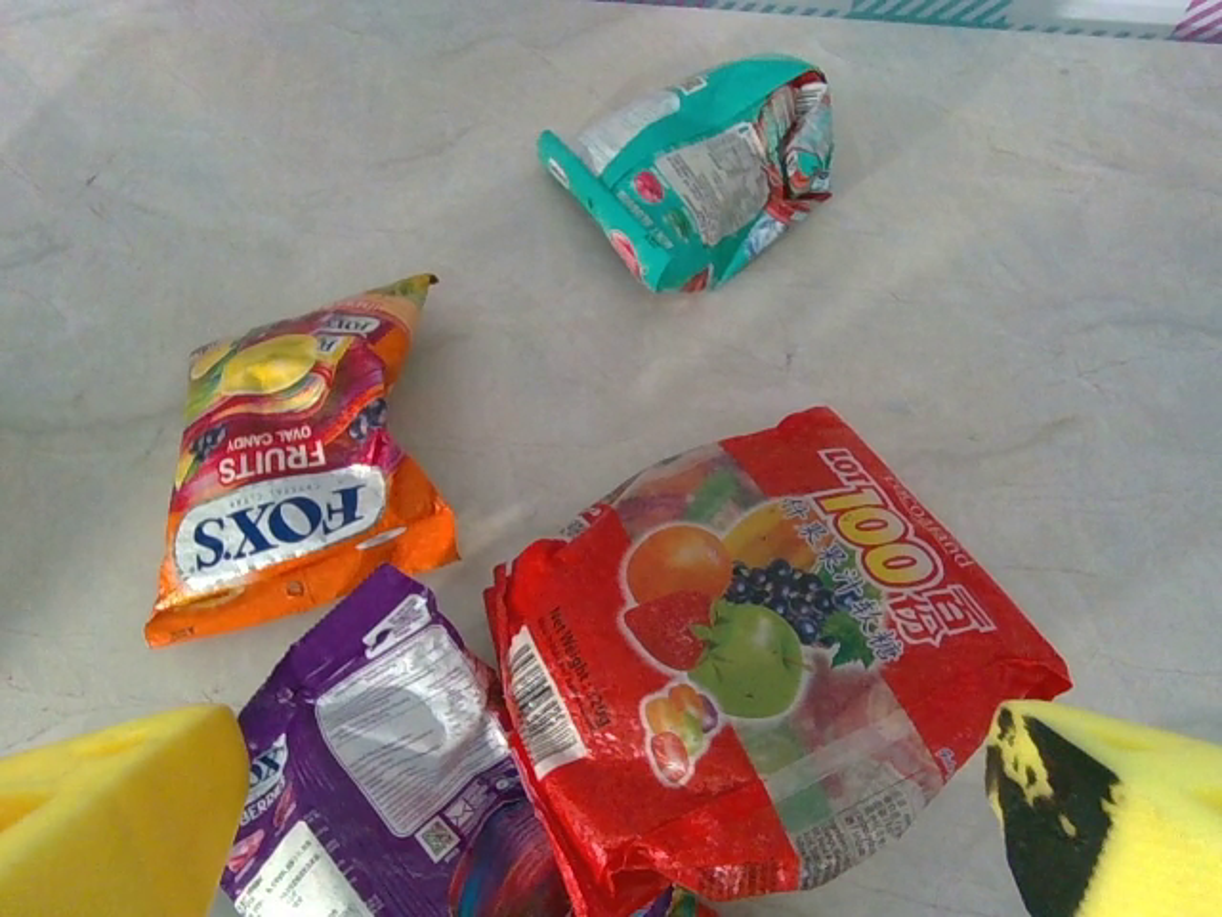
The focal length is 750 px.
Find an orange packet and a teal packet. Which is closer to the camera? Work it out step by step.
Orange packet: at (298, 495), depth ≈ 30.7 cm
Teal packet: at (694, 176), depth ≈ 35.1 cm
Compare the depths: 30.7 < 35.1
Closer: orange packet
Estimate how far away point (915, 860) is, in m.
0.263
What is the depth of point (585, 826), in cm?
22.1
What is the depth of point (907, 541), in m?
0.252
